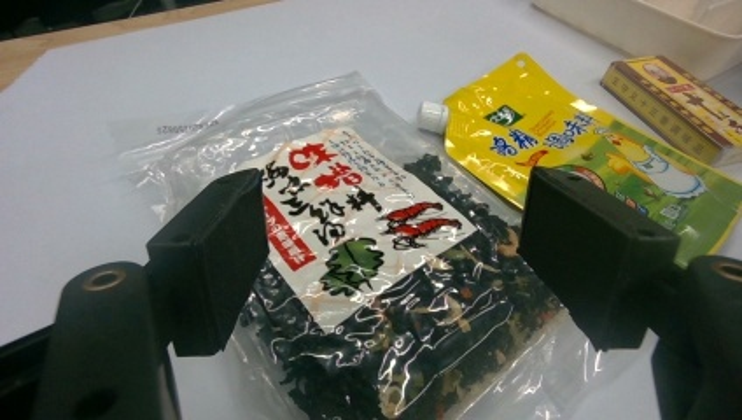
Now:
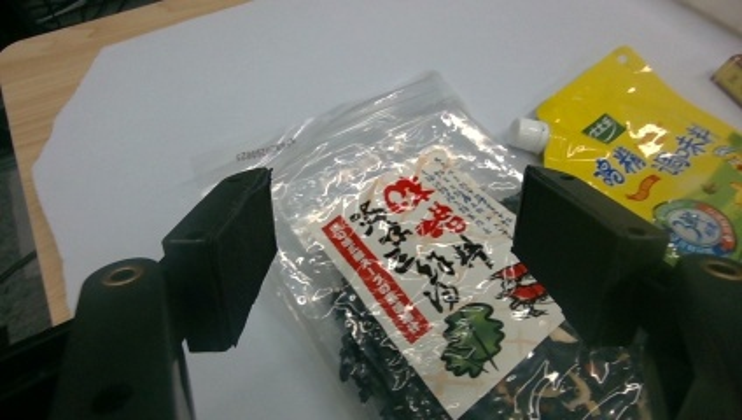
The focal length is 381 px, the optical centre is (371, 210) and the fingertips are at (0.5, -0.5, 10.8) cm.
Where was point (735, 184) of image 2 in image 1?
[610, 154]
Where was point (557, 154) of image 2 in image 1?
[457, 132]
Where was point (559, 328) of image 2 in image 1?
[437, 257]
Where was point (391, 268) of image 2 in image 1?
[285, 212]
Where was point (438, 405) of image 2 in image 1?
[311, 320]
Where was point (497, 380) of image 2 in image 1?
[371, 298]
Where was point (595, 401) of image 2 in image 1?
[466, 319]
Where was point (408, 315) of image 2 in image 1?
[295, 249]
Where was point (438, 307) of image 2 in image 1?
[324, 241]
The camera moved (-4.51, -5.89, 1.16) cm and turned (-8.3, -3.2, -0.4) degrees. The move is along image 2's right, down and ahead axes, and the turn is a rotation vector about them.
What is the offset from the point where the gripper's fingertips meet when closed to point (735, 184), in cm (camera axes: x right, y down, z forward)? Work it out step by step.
In image 1: (610, 154)
Lens distortion: small
Without the rotation = (610, 154) rotated by (8.3, 3.2, 0.4) degrees = (650, 94)
Disparity in y = 94 - 184 = -90 px
Pixels from centre = 94 - 210 = -116 px
Depth = (focal length * move down - pixels from centre * move ahead) / disparity = (381 * (-5.89) - (-116) * 1.16) / (-90) = (-2244.09 - (-134.56)) / (-90) = -2109.53 / (-90) = 23.4 cm
Right of the camera ~ 22.6 cm
Down from the camera ~ -1.6 cm
From the fingertips = (right, down, depth) - fingertips = (22.6, -1.6, 23.4) - (0.5, -0.5, 10.8) = (22.1, -1.1, 12.6) cm
Is that point where the fingertips would close? no
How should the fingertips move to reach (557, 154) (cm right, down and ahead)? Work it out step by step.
In image 1: (457, 132)
Lens distortion: small
Without the rotation = (457, 132) rotated by (8.3, 3.2, 0.4) degrees = (485, 71)
Disparity in y = 71 - 154 = -83 px
Pixels from centre = 71 - 210 = -139 px
Depth = (focal length * move down - pixels from centre * move ahead) / disparity = (381 * (-5.89) - (-139) * 1.16) / (-83) = (-2244.09 - (-161.24)) / (-83) = -2082.85 / (-83) = 25.1 cm
Right of the camera = (x - centre x) * depth / focal length = (557 - 371) * 25.1 / 381 = 12.3 cm
Down from the camera = (y - centre y) * depth / focal length = (154 - 210) * 25.1 / 381 = -3.7 cm
From the fingertips = (right, down, depth) - fingertips = (12.3, -3.7, 25.1) - (0.5, -0.5, 10.8) = (11.8, -3.2, 14.3) cm
Is that point where the fingertips would close? no
